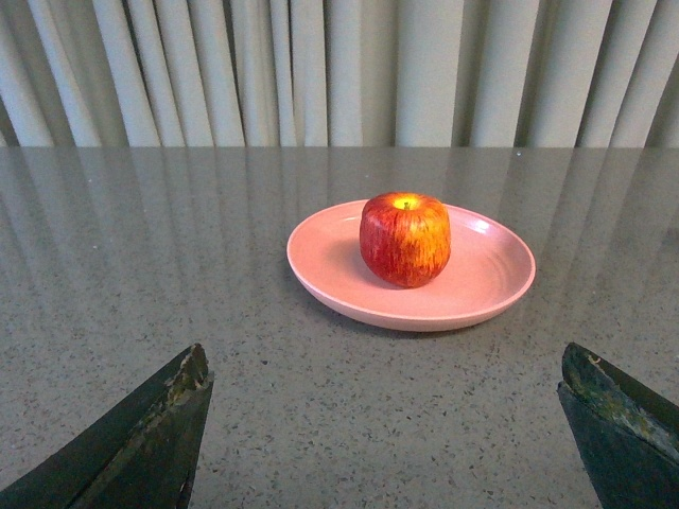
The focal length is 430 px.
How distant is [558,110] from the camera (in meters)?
0.70

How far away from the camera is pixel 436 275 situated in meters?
0.33

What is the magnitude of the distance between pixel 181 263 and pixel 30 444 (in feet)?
0.62

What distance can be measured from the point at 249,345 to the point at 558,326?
0.723ft

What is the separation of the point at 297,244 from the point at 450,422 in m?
0.19

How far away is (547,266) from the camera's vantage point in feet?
1.25

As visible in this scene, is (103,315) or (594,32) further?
(594,32)

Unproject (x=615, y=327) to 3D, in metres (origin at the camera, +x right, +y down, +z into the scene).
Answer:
(0.201, 0.049, 0.305)

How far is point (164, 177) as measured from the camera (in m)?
0.59

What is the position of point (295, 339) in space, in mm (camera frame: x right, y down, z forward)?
(-30, 54, 290)

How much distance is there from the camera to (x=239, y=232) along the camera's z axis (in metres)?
0.44

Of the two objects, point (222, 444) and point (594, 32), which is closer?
point (222, 444)

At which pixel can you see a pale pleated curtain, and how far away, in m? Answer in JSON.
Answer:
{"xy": [319, 63], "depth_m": 0.666}

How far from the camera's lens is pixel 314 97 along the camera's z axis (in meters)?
0.69

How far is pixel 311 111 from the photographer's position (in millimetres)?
705

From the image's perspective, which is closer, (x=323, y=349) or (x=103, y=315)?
(x=323, y=349)

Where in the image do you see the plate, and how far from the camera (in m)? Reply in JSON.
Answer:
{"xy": [488, 269], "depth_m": 0.355}

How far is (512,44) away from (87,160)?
68.5 centimetres

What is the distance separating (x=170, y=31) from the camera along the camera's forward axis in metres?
0.63
